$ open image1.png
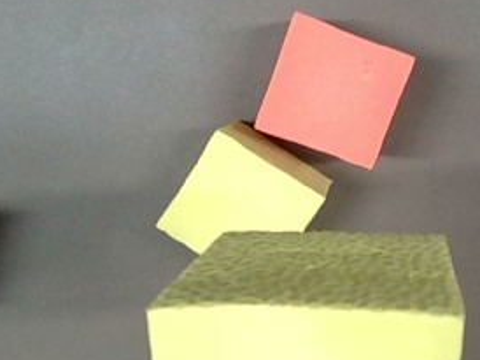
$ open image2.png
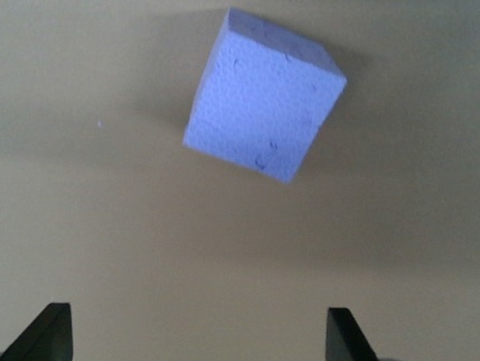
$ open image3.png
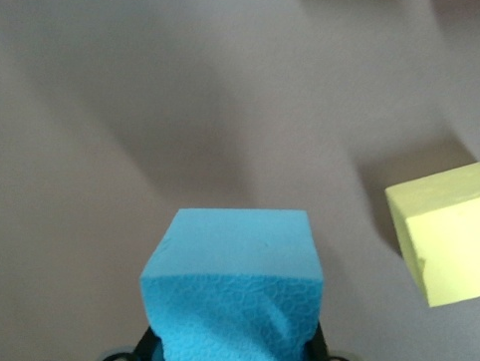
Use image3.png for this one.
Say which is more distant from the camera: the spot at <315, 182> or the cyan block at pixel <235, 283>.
the spot at <315, 182>
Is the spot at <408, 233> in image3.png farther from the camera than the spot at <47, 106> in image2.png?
no
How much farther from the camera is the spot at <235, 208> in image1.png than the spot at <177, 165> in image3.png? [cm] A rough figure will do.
7 cm
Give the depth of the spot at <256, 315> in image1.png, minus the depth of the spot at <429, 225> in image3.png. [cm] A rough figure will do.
-8 cm
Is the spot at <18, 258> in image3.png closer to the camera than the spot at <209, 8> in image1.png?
yes
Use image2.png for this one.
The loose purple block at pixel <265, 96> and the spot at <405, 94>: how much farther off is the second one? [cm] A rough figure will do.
6 cm
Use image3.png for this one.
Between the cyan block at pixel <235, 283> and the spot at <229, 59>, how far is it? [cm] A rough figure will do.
17 cm
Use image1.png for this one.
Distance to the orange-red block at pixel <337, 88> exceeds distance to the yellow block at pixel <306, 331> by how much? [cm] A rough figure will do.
20 cm
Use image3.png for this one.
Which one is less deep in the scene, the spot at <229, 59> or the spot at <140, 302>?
the spot at <229, 59>
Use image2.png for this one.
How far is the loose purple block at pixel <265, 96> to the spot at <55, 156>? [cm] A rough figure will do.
16 cm
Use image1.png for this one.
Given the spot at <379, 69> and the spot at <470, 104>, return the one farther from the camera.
the spot at <470, 104>
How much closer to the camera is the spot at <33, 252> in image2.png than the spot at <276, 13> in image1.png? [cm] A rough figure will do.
5 cm
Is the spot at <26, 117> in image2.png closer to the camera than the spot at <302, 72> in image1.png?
yes
